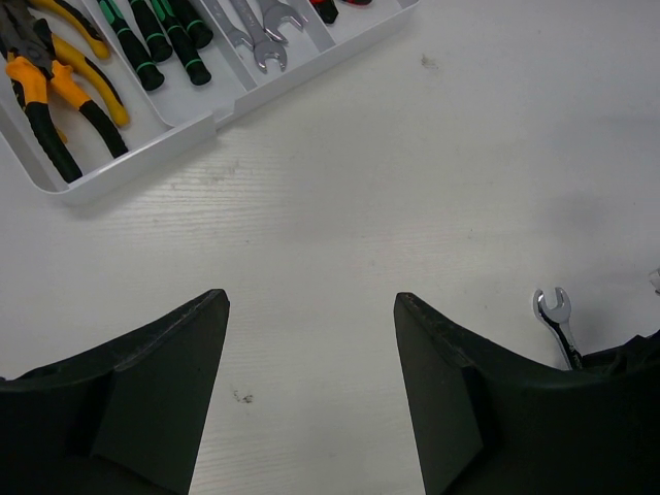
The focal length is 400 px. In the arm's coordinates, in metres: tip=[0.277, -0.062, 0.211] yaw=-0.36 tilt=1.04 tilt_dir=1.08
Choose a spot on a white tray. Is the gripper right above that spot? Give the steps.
White tray: at (163, 119)
Going straight down, the gripper lands at: (267, 307)
Error right in the picture: about -0.091 m
Error up in the picture: about 0.152 m
Picture right, in the arm's axes = (cos(yaw), sin(yaw)) = (cos(-0.36), sin(-0.36)) = (0.936, -0.352)
Picture up, in the arm's axes = (-sin(yaw), cos(yaw)) = (0.352, 0.936)
Move = error right * picture right + error up * picture up = -0.091 * (0.936, -0.352) + 0.152 * (0.352, 0.936) = (-0.032, 0.174) m
New position = tip + move = (0.277, -0.062) + (-0.032, 0.174) = (0.245, 0.112) m
Distance to move = sqrt((-0.032)^2 + 0.174^2) = 0.177 m
Lined up (within 0.02 m)? 0.177 >= 0.02, so no
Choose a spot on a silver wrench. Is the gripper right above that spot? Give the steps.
Silver wrench: at (234, 35)
Going straight down, the gripper lands at: (267, 307)
Error right in the picture: about -0.037 m
Error up in the picture: about 0.234 m
Picture right, in the arm's axes = (cos(yaw), sin(yaw)) = (cos(-0.36), sin(-0.36)) = (0.936, -0.352)
Picture up, in the arm's axes = (-sin(yaw), cos(yaw)) = (0.352, 0.936)
Move = error right * picture right + error up * picture up = -0.037 * (0.936, -0.352) + 0.234 * (0.352, 0.936) = (0.048, 0.232) m
New position = tip + move = (0.277, -0.062) + (0.048, 0.232) = (0.325, 0.170) m
Distance to move = sqrt(0.048^2 + 0.232^2) = 0.237 m
Lined up (within 0.02 m)? 0.237 >= 0.02, so no
